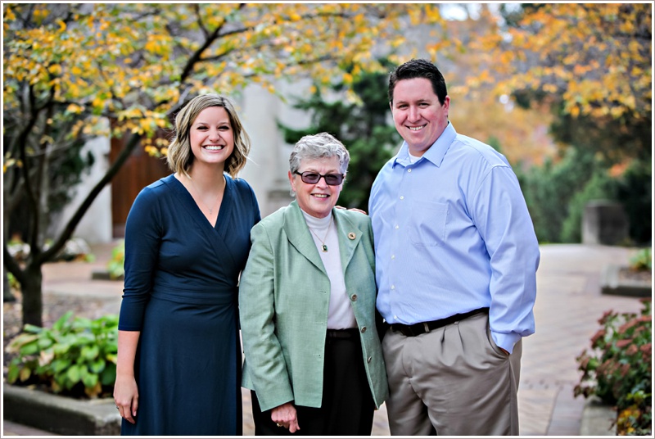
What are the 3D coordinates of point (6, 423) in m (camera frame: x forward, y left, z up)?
(4.88, 2.21, -1.40)

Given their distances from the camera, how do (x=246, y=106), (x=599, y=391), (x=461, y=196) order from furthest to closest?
(x=246, y=106) > (x=599, y=391) > (x=461, y=196)

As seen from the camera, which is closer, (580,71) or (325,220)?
(325,220)

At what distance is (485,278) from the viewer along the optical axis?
110 inches

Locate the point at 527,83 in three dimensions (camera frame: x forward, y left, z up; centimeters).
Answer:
(1185, -334, 228)

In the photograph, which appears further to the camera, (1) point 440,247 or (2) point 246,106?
(2) point 246,106

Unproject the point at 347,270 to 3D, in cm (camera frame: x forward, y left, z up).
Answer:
(287, -8, -21)

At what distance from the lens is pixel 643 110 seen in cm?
888

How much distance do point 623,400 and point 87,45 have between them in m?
4.40

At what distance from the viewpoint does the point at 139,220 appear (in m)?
2.84

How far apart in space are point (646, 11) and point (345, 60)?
2.77 metres

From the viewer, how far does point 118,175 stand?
63.6 feet

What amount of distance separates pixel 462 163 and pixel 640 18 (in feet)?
16.7

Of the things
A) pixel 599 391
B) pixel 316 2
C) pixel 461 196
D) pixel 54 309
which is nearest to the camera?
pixel 461 196

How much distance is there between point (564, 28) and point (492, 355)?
713 cm

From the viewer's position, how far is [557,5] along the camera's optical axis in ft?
28.5

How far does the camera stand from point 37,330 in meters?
5.45

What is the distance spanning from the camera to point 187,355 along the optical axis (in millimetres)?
2965

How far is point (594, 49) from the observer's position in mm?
9266

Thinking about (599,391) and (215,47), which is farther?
(215,47)

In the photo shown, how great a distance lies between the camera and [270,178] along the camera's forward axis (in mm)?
15312

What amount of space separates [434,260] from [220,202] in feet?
3.07

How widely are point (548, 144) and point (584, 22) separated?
2953cm
